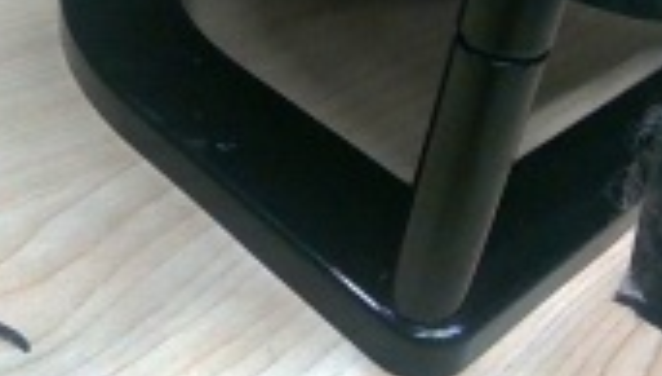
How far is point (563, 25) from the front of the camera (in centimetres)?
30.1

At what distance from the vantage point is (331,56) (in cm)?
26.7

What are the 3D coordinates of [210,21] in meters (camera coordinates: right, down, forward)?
(-0.040, -0.055, 0.274)

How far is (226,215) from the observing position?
0.670 ft

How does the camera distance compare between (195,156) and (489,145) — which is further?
(195,156)

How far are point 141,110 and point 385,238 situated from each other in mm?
75

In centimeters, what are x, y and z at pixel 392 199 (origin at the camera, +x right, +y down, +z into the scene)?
(1.4, 0.2, 20.4)

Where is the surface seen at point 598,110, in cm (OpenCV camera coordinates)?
(7.6, -2.3, 25.1)

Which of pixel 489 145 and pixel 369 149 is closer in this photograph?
pixel 489 145

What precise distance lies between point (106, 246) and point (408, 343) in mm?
72

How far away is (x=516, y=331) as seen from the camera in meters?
0.19

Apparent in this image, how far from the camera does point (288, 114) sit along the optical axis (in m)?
0.23

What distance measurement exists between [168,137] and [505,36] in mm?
104

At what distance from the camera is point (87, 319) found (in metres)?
0.18

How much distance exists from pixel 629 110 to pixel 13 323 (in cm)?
18.2

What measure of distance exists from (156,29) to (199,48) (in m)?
0.02

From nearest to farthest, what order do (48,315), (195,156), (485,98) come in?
(485,98), (48,315), (195,156)

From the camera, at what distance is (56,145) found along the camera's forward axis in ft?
0.72

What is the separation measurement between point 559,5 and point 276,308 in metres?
0.09

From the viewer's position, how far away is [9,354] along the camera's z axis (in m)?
0.17

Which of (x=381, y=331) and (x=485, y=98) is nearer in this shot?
(x=485, y=98)

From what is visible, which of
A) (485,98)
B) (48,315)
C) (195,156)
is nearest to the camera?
(485,98)

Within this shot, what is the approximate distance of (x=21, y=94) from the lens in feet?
0.77
